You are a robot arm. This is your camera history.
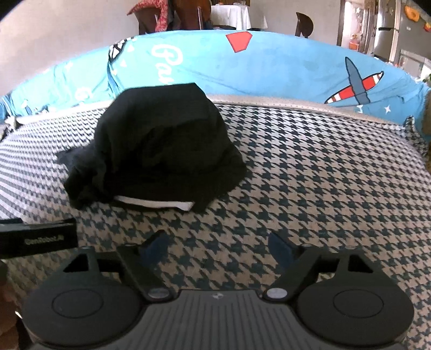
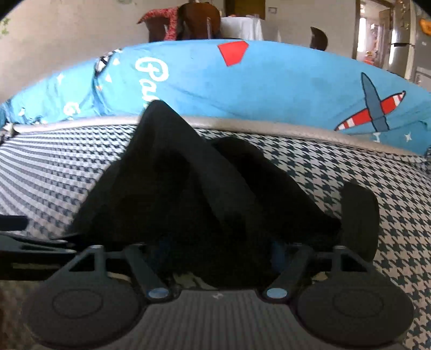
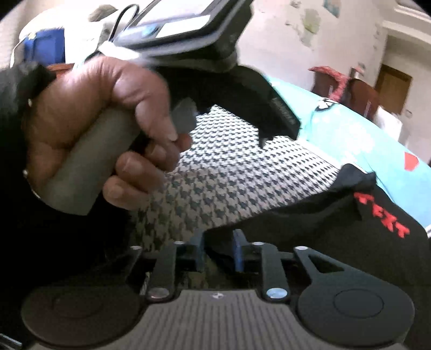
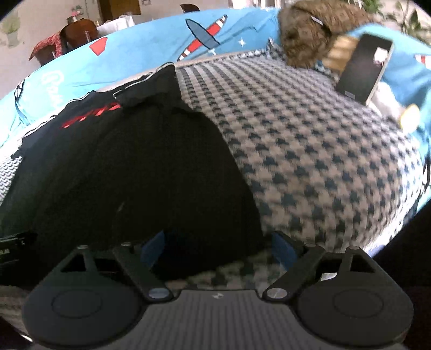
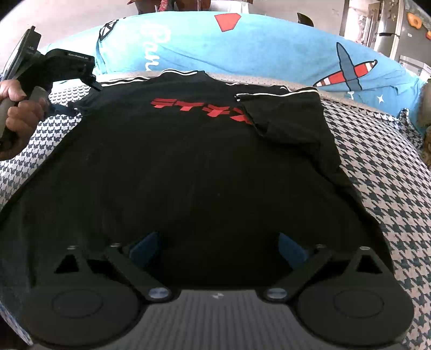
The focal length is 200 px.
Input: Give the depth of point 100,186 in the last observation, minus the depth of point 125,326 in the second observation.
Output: 14.0 cm
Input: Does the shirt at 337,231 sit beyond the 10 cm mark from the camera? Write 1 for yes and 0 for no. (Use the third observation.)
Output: 1
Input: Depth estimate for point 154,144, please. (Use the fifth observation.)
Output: 22.3 cm
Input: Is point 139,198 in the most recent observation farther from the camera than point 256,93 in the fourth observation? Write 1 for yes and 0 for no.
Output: 0
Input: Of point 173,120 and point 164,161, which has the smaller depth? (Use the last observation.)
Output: point 164,161
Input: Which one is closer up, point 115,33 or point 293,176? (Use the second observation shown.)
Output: point 293,176
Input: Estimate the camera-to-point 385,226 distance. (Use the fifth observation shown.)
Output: 15.2 cm
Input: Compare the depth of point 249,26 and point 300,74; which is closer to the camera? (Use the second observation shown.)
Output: point 300,74
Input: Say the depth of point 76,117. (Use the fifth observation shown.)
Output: 28.9 cm
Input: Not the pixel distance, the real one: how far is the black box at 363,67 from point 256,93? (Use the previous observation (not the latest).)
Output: 21.1 cm
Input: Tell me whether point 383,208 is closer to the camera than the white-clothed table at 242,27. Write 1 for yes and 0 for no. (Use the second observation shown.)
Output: 1
